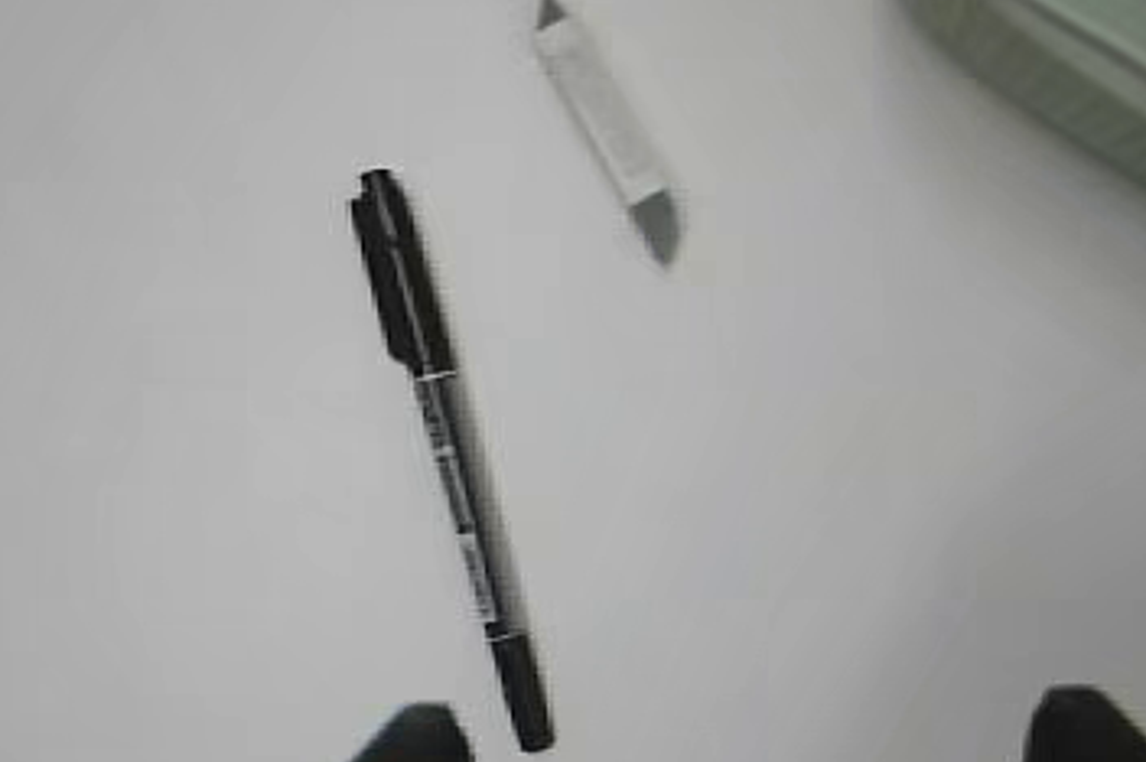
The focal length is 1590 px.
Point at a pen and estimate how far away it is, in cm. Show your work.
Location: (418, 337)
Edge pixels: (369, 175), (541, 749)
Apparent size = √((541 - 369)² + (749 - 175)²) = 599 px
True size ≈ 13.6 cm
Depth = focal length · true size / apparent size = 1590 · 13.6 / 599 = 36.1 cm
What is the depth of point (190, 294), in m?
0.365
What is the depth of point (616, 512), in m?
0.371
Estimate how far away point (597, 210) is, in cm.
37.1
